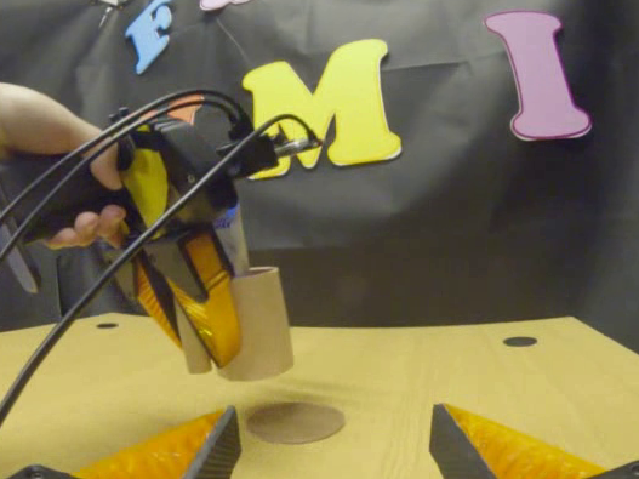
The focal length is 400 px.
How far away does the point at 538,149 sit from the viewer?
58.4 centimetres

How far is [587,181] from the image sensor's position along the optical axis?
560 mm

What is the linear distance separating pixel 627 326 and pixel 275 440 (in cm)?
65.0

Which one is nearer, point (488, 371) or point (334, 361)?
point (488, 371)

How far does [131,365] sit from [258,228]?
42.5 centimetres

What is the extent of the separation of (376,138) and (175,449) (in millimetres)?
698

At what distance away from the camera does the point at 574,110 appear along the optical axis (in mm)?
541

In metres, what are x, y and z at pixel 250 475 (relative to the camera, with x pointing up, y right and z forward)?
(-0.210, -0.057, 0.249)

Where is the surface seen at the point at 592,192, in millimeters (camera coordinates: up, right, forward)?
(95, 480, 560)

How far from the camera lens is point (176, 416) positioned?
0.36 m

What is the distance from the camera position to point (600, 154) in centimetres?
54.3

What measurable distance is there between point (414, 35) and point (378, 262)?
0.54 m

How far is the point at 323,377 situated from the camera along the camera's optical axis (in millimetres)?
484

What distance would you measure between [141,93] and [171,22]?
291mm

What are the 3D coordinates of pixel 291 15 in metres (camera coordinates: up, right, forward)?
(0.638, -0.077, 0.825)

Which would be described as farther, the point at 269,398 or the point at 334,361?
the point at 334,361

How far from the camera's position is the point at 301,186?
0.79 meters

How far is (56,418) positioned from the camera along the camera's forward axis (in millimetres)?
313

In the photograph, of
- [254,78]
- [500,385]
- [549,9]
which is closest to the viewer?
[500,385]

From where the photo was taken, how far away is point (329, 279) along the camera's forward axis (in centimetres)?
78.1

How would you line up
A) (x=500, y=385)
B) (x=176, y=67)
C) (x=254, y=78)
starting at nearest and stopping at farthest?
(x=500, y=385), (x=254, y=78), (x=176, y=67)

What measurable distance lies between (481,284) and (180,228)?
0.58 m

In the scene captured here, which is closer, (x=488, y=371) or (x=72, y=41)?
(x=488, y=371)
